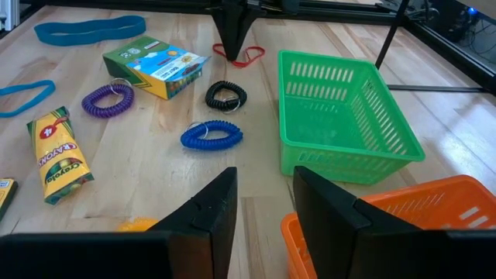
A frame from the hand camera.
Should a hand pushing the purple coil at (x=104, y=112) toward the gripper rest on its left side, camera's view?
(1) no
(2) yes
2
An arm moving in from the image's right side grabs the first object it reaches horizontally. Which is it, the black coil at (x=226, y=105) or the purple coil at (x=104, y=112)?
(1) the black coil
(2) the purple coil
1
